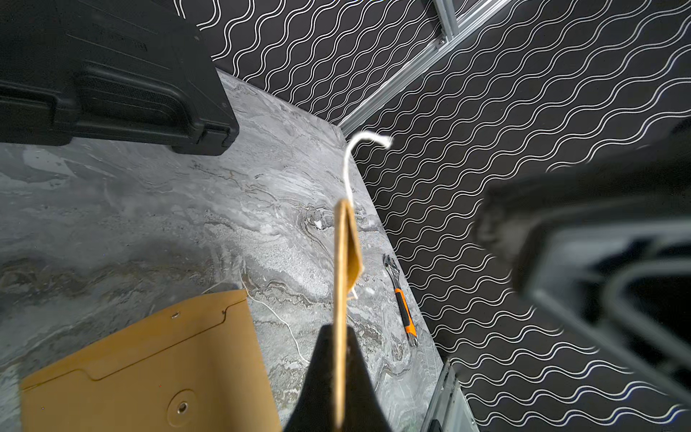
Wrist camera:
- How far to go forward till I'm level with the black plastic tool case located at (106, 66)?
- Approx. 18.7 centimetres
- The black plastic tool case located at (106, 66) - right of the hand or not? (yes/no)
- No
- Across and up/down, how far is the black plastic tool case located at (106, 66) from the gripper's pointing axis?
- Left: 21.3 centimetres, then up: 9.4 centimetres
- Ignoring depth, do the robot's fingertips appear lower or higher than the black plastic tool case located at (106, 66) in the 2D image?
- Lower
